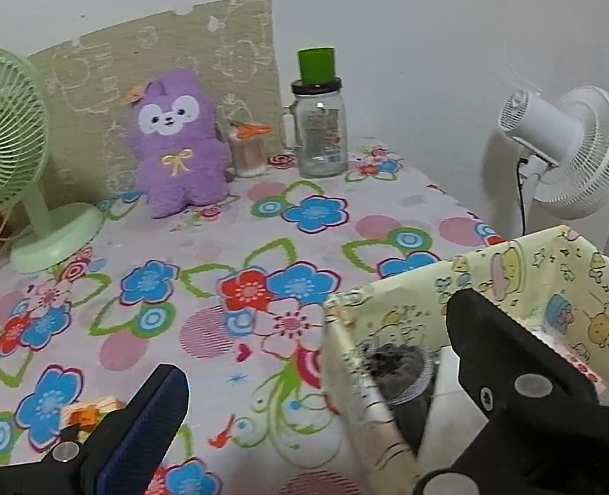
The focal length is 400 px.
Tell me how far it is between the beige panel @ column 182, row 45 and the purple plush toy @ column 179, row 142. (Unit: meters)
0.182 meters

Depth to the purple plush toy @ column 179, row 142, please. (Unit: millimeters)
529 millimeters

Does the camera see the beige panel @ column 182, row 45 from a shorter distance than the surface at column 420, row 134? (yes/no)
Yes

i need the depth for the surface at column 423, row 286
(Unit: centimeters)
23.2 centimeters

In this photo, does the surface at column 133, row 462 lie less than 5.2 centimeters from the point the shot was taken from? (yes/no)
No

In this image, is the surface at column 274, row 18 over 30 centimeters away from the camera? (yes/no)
Yes

